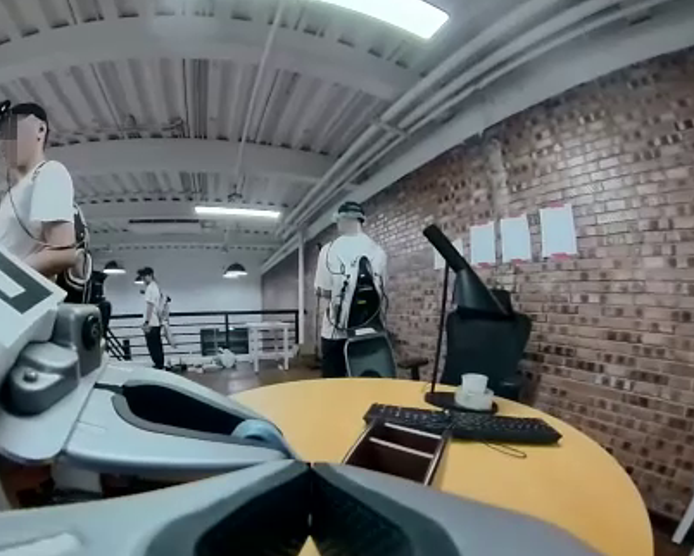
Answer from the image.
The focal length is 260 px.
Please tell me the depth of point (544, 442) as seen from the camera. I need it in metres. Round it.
Roughly 0.43 metres from the viewpoint.
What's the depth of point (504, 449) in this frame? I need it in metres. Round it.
Maybe 0.43 metres.
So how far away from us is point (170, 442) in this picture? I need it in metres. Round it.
0.08 metres.
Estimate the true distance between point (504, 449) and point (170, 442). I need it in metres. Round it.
~0.60 metres
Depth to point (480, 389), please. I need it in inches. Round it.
The camera is 26 inches from point (480, 389).
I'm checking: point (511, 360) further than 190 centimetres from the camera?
No
